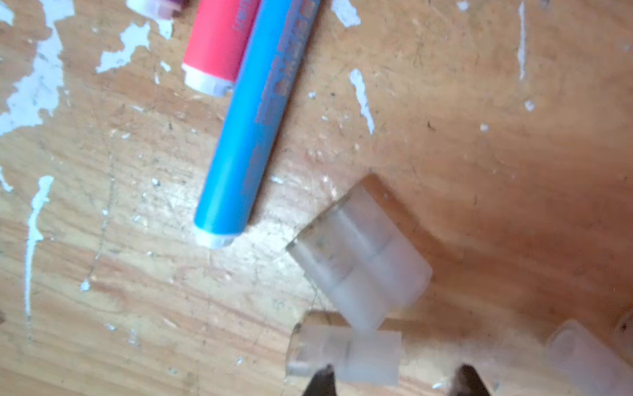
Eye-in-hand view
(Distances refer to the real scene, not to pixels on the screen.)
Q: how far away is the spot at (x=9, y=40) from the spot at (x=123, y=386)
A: 0.119 m
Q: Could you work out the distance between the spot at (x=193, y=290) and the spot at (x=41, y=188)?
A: 0.062 m
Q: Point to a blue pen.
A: (x=263, y=74)
